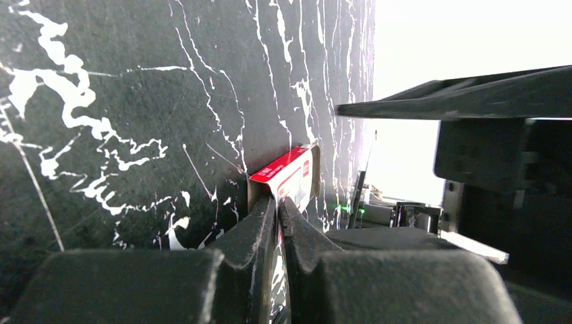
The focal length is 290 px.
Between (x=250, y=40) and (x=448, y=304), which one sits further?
(x=250, y=40)

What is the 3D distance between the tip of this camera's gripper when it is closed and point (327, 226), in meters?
0.190

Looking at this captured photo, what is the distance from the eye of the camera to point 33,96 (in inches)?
2.09

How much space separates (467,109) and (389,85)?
21.91 inches

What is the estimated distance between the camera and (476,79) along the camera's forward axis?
0.158m

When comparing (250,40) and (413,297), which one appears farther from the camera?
(250,40)

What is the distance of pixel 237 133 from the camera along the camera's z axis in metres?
0.122

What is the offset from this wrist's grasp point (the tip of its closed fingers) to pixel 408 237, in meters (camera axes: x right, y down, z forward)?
(0.077, 0.024, 0.019)

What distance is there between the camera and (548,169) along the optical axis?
14.2 centimetres

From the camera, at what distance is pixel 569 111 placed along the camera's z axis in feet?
0.367

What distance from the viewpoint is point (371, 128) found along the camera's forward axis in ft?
2.204

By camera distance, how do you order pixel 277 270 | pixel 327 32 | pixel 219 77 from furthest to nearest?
pixel 327 32 > pixel 277 270 > pixel 219 77

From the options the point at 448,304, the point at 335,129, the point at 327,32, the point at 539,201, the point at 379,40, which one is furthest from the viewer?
the point at 379,40

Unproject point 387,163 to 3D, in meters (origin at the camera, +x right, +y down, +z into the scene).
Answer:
(0.294, -0.005, 0.802)

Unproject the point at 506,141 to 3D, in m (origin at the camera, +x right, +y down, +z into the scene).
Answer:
(0.112, -0.012, 0.143)

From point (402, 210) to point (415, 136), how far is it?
286 mm

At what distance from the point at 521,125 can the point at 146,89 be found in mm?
161

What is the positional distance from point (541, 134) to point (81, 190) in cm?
18.9

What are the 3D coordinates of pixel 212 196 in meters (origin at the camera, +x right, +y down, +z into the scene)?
(-0.026, 0.012, 0.111)

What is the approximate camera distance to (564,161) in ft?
0.450

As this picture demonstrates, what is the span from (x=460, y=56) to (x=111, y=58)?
0.652 meters

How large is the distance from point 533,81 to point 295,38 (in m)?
0.116

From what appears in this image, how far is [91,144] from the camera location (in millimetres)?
65

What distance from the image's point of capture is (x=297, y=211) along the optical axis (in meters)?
0.116

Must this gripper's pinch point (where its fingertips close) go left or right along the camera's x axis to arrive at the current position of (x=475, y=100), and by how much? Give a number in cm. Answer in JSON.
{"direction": "right", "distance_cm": 8.8}

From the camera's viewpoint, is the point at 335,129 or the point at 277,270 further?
the point at 335,129

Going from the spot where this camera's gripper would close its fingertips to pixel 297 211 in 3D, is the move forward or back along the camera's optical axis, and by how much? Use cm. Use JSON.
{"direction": "back", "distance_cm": 3.4}
